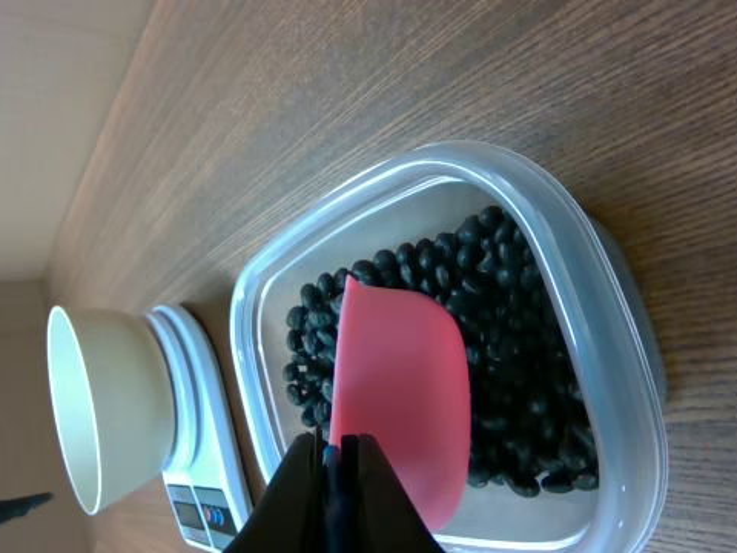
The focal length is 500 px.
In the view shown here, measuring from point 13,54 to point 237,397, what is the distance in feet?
1.26

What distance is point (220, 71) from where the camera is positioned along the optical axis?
34.8cm

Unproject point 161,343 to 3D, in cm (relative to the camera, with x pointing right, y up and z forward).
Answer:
(-16.6, -5.4, 38.9)

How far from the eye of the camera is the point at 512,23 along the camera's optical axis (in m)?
0.19

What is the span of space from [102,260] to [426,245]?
597 mm

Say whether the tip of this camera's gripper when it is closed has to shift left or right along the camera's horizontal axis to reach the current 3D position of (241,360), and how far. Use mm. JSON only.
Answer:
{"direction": "left", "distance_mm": 50}

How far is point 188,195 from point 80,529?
2.998ft

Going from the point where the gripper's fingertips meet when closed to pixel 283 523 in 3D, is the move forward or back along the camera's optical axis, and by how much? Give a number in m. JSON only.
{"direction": "back", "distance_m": 0.034}

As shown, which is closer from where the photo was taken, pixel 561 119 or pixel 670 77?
pixel 670 77

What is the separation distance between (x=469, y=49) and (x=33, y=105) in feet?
1.70

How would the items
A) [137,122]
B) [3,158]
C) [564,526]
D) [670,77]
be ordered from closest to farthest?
[564,526], [670,77], [137,122], [3,158]

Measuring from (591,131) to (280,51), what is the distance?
0.647ft

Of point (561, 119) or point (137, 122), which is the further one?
point (137, 122)

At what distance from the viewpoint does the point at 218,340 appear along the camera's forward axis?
0.40 meters

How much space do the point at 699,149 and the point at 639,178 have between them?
0.02m

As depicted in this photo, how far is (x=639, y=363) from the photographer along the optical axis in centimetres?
10.4

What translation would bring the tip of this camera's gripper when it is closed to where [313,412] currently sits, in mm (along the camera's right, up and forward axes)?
(-18, -24, 121)

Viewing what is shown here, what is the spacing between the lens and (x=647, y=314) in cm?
16.2

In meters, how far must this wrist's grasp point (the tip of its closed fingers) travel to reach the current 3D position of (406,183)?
0.08

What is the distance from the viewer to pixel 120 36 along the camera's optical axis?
45.7cm

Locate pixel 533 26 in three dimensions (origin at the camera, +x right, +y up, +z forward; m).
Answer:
(0.058, 0.089, 0.180)

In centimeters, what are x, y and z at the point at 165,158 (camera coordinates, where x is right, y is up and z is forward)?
(-18.5, 10.7, 44.2)

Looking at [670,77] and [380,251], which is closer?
[670,77]

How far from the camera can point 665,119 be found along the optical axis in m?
0.15

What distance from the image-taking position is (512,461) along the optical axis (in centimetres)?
16.3

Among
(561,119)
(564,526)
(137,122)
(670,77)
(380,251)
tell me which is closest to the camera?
(564,526)

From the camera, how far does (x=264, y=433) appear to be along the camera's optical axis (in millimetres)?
213
